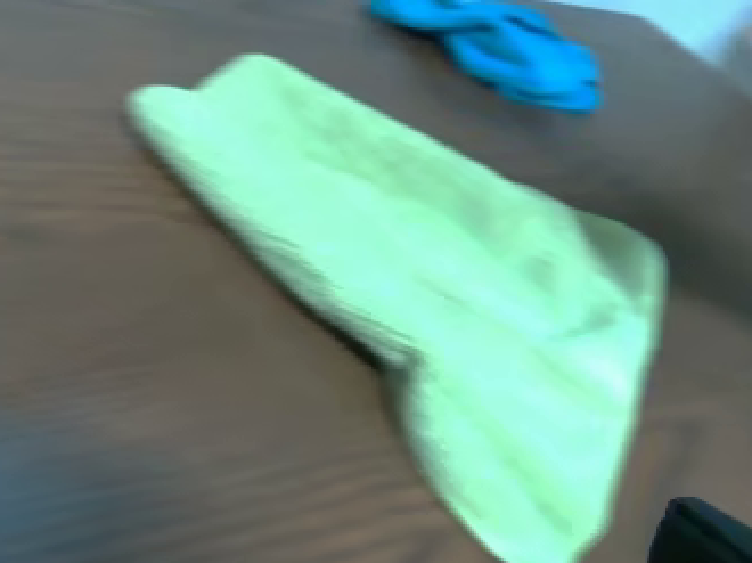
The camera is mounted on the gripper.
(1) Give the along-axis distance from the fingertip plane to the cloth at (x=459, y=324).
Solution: ~25.5 centimeters
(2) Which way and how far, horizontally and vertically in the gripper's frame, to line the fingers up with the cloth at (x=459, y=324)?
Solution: 7.9 centimeters right, 11.8 centimeters down
